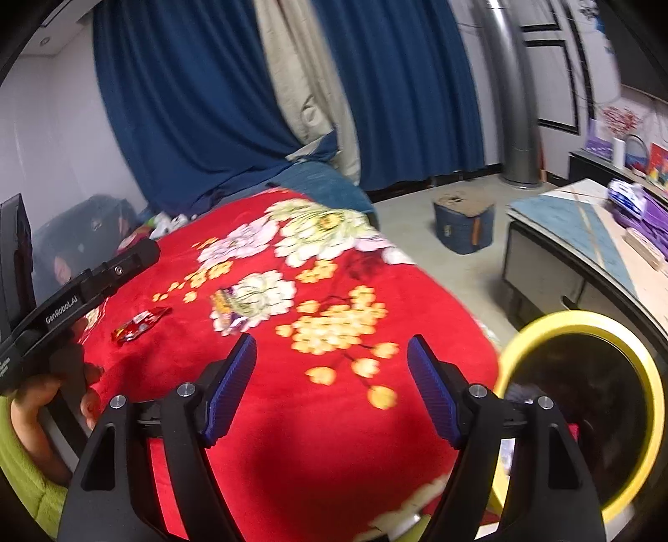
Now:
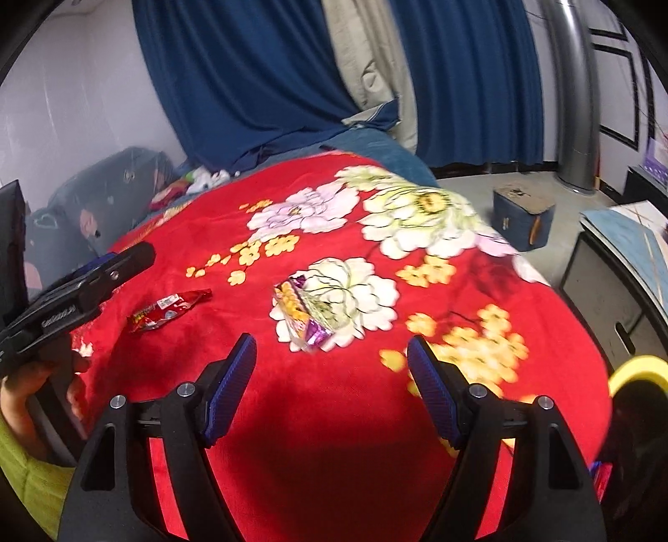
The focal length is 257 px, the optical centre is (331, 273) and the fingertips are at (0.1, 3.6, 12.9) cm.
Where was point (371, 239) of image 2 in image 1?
[280, 256]
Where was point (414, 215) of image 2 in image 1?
[314, 233]
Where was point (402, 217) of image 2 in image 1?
[305, 236]
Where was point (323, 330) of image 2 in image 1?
[241, 317]
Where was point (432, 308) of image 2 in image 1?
[318, 295]
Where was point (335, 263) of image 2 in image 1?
[256, 276]
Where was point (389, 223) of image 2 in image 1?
[295, 242]
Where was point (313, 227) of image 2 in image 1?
[243, 254]
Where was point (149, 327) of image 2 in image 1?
[128, 337]
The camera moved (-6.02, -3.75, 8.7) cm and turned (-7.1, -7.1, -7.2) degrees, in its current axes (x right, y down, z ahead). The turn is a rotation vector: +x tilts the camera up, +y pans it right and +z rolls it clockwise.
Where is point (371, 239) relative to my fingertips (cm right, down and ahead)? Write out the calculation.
Match in image 1: (280, 256)
Lens distortion: small
Without the rotation = (280, 256) rotated by (7.1, 7.1, 7.2) degrees = (316, 220)
Parallax in x = 316 − 371 = -55 px
Pixels from centre = 316 − 331 = -15 px
Depth = (focal length × move right − pixels from centre × move ahead) / parallax = (257 × (-6.02) − (-15) × 8.7) / (-55) = (-1547.14 − (-130.5)) / (-55) = -1416.64 / (-55) = 25.8 cm
Right of the camera = (x − centre x) × depth / focal length = (371 − 331) × 25.8 / 257 = 4.0 cm
Down from the camera = (y − centre y) × depth / focal length = (239 − 273) × 25.8 / 257 = -3.4 cm
From the fingertips = (right, down, depth) − fingertips = (4.0, -3.4, 25.8) − (0.1, 3.6, 12.9) = (3.9, -7.0, 12.9) cm
Between the fingers? no
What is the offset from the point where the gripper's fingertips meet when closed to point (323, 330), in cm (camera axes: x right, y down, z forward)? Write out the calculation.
Match in image 1: (241, 317)
Lens distortion: small
Without the rotation = (241, 317) rotated by (7.1, 7.1, 7.2) degrees = (274, 275)
Parallax in y = 275 − 330 = -55 px
Pixels from centre = 275 − 273 = 2 px
Depth = (focal length × move down − pixels from centre × move ahead) / parallax = (257 × (-3.75) − 2 × 8.7) / (-55) = (-963.75 − 17.4) / (-55) = -981.15 / (-55) = 17.8 cm
Right of the camera = (x − centre x) × depth / focal length = (323 − 331) × 17.8 / 257 = -0.6 cm
Down from the camera = (y − centre y) × depth / focal length = (330 − 273) × 17.8 / 257 = 3.9 cm
From the fingertips = (right, down, depth) − fingertips = (-0.6, 3.9, 17.8) − (0.1, 3.6, 12.9) = (-0.7, 0.3, 4.9) cm
Between the fingers? no
